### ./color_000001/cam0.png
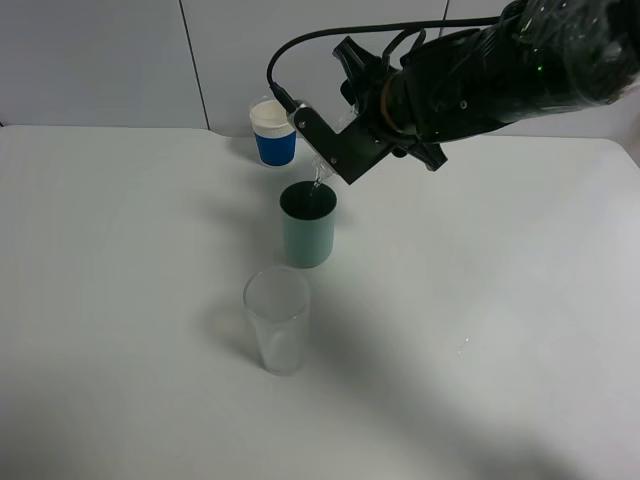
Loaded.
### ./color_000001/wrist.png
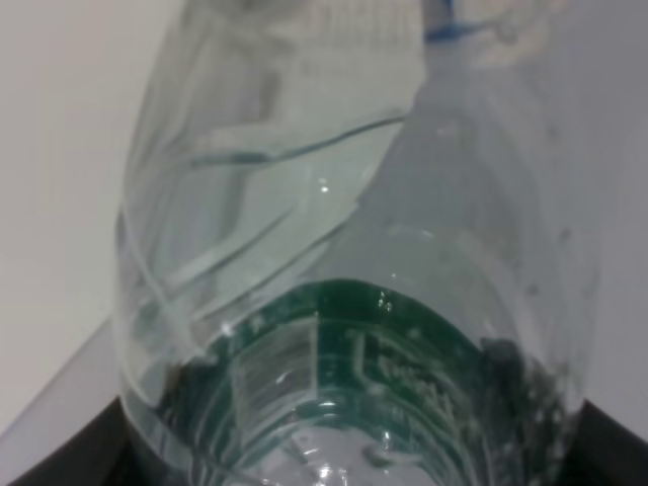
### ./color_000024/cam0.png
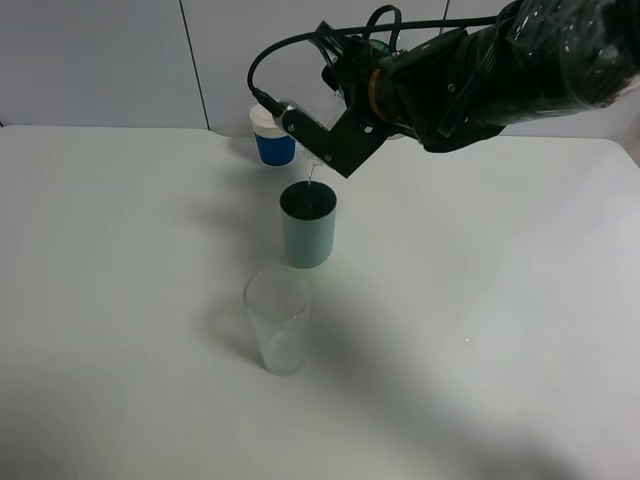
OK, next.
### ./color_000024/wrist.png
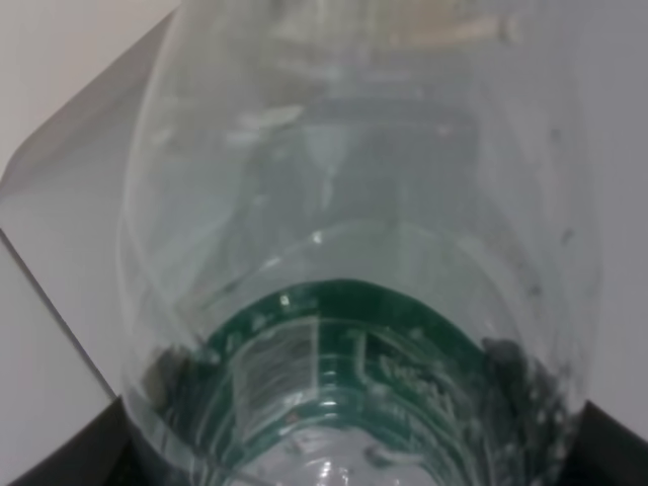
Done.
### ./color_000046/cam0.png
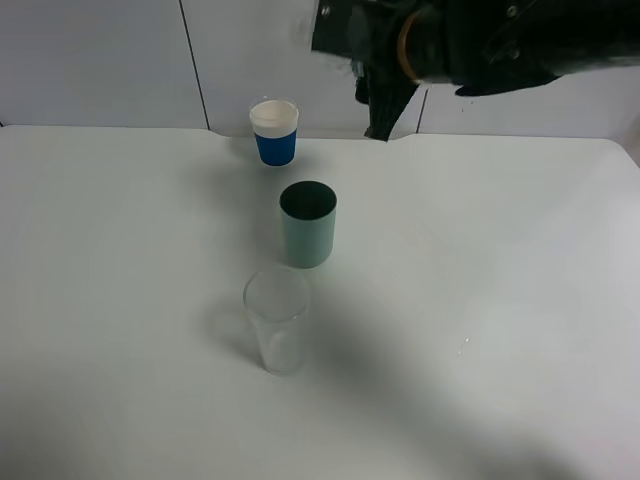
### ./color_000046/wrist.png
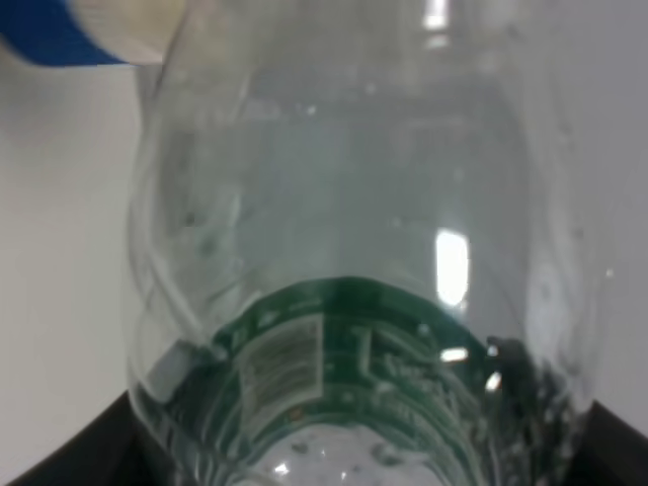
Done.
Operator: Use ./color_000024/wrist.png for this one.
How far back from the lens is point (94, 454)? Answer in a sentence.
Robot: Point (94, 454) sits 8.1 cm from the camera.
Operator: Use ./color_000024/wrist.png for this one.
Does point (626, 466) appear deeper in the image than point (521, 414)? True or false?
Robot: False.
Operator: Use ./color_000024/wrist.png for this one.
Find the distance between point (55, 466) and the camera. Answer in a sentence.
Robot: The depth of point (55, 466) is 7.8 cm.
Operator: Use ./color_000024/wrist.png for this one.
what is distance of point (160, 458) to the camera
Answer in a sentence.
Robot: Point (160, 458) appears at a camera distance of 9.1 cm.
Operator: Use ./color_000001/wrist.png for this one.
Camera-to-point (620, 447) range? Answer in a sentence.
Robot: Point (620, 447) sits 8.0 cm from the camera.
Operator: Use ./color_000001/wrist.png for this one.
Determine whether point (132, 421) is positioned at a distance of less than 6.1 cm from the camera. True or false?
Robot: False.
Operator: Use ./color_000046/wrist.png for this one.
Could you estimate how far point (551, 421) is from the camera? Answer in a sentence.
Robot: The photo places point (551, 421) at a depth of 8.9 cm.
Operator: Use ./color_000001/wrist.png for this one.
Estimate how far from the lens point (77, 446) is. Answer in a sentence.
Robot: From the lens, point (77, 446) is about 8.2 cm away.
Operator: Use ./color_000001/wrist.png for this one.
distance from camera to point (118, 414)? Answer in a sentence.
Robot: Along the camera's viewing axis, point (118, 414) is 9.1 cm out.
